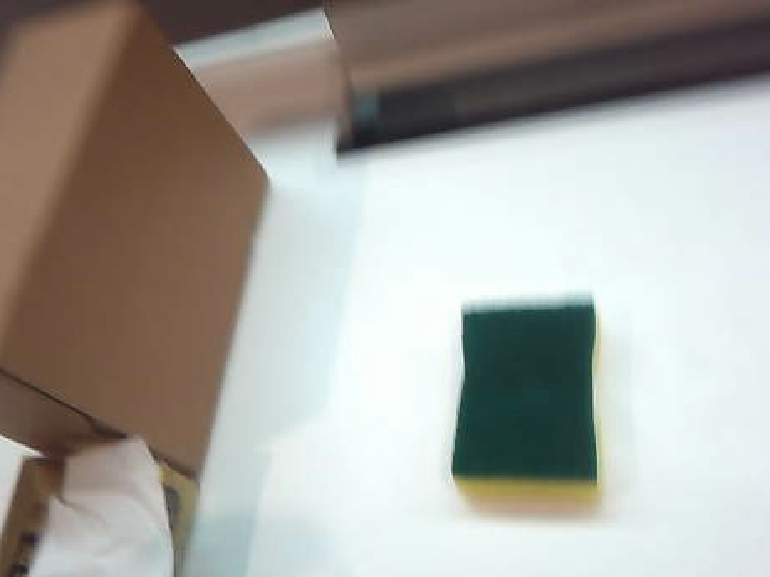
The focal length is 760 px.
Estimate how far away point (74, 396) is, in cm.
37.8
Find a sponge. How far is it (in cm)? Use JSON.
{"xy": [525, 425], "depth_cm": 38.2}
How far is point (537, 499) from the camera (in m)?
0.390
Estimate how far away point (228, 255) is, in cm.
51.3
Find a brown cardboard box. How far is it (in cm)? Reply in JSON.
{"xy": [62, 316], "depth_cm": 37.4}
